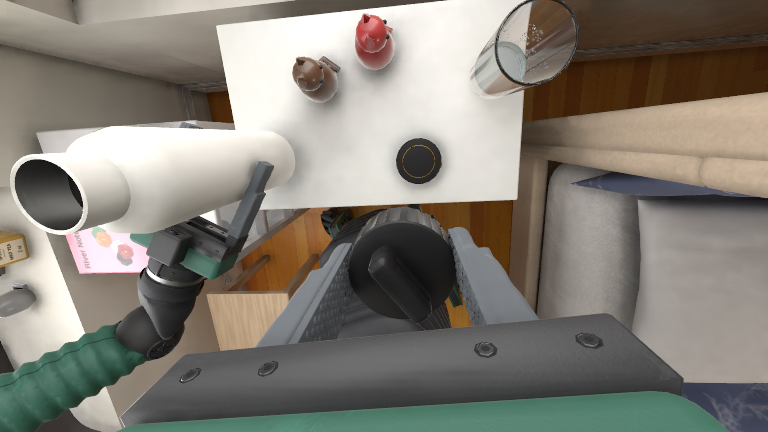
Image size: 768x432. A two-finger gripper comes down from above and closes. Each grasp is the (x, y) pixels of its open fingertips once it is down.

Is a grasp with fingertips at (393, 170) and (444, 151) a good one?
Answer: Yes

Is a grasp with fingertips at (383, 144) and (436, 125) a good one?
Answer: No

